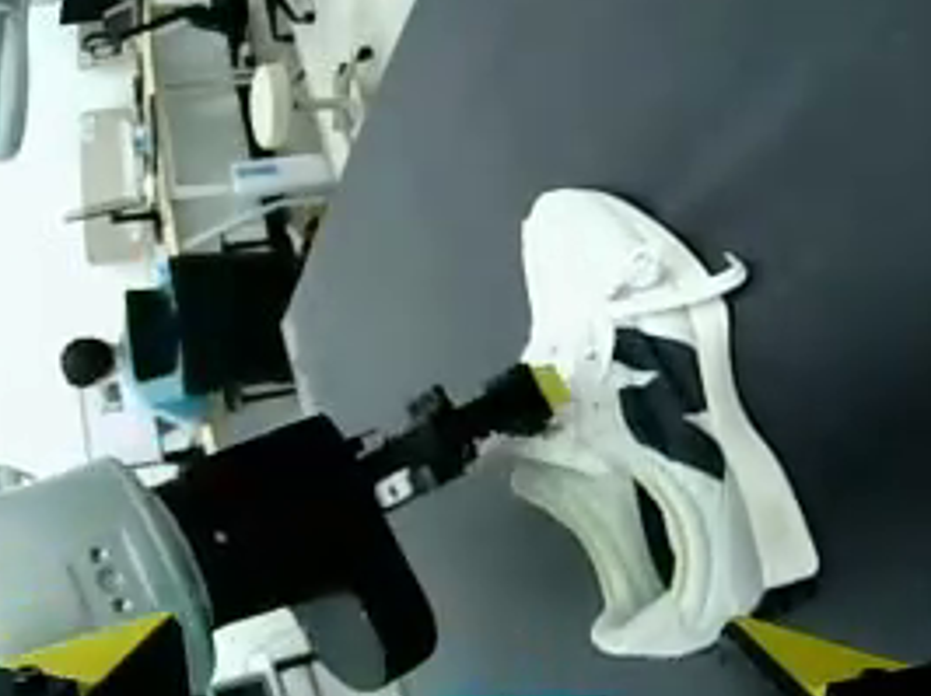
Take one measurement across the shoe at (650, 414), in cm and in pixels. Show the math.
Real size ≈ 12.6 cm
Endpoints: (514, 449), (735, 393)
Size in pixels = √((735 − 514)² + (449 − 393)²) = 228 px
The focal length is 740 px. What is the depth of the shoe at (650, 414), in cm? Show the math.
Depth = focal length × real size ÷ size in pixels = 740 × 12.6 ÷ 228 = 40.9 cm
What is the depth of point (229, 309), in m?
2.270
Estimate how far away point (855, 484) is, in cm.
33.2
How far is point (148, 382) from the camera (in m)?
2.191
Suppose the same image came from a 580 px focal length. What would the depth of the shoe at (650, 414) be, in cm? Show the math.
Depth = focal length × real size ÷ size in pixels = 580 × 12.6 ÷ 228 = 32.1 cm
